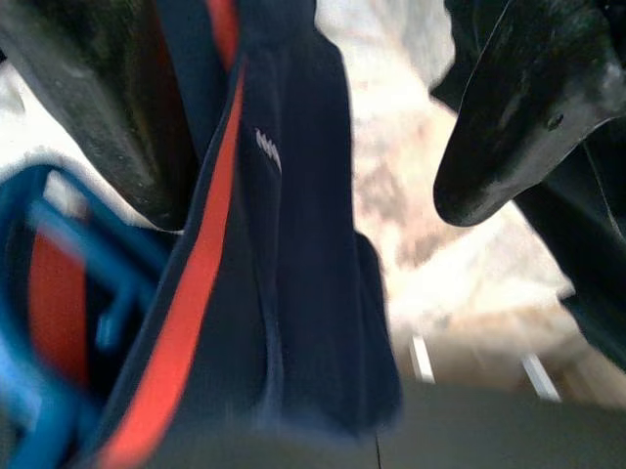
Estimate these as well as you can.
Question: Say whether point (26, 110) sits closer to the lens than point (138, 194) does.
A: Yes B: No
Answer: B

Question: How far does point (520, 84) sit from point (26, 110)?
A: 0.514 m B: 1.039 m
Answer: B

Question: Determine whether point (394, 28) is positioned at a distance of less than 2 m from the camera.
A: No B: Yes
Answer: B

Question: How far from the camera would you say point (496, 111) is?
A: 0.032 m B: 0.152 m C: 0.014 m D: 0.069 m
Answer: D

Question: Give me the range from the camera to point (172, 146).
A: 0.119 m B: 0.072 m
Answer: B

